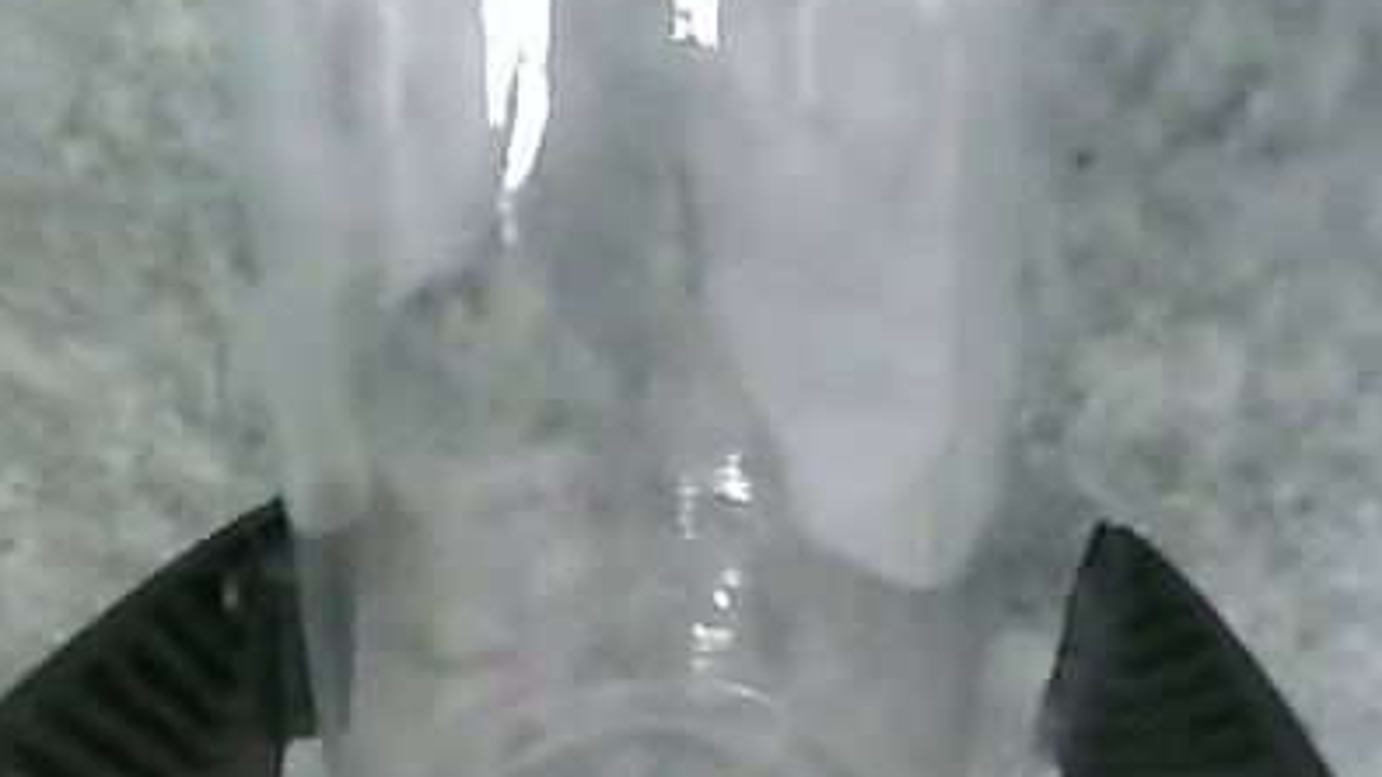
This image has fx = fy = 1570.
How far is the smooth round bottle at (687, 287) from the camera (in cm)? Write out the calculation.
True span: about 5.6 cm
Edge pixels: (264, 287), (1026, 287)
Span in pixels = 1026 - 264 = 762 px
Depth = focal length * true span / span in pixels = 1570 * 5.6 / 762 = 11.5 cm
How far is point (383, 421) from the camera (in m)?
0.12
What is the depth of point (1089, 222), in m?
0.12
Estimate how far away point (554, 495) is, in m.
0.12
